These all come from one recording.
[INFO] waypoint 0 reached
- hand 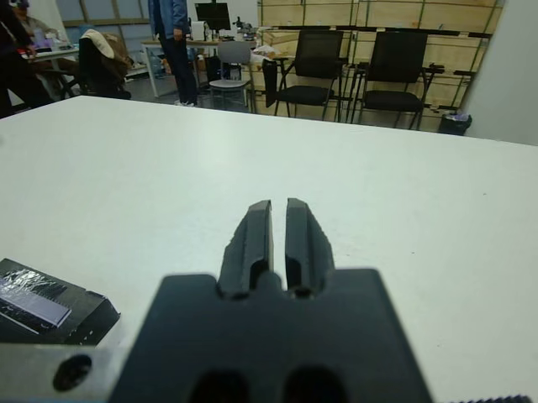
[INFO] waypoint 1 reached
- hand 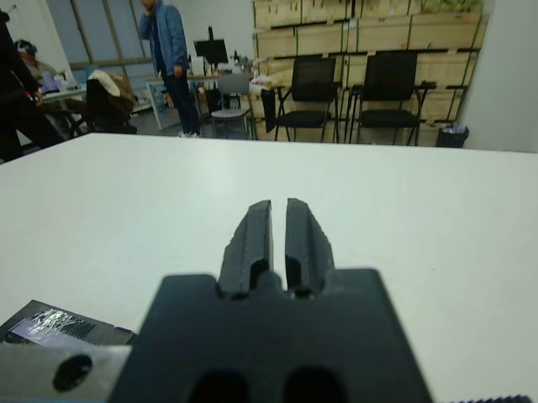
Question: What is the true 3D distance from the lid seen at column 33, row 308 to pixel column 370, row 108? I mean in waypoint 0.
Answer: 220.4 cm

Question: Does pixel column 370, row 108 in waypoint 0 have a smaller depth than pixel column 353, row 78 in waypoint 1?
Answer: yes

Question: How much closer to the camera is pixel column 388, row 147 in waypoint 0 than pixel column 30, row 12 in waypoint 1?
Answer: 244.4 cm

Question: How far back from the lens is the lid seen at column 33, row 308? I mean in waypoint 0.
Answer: 16.8 cm

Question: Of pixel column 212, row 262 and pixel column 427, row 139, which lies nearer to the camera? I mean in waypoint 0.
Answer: pixel column 212, row 262

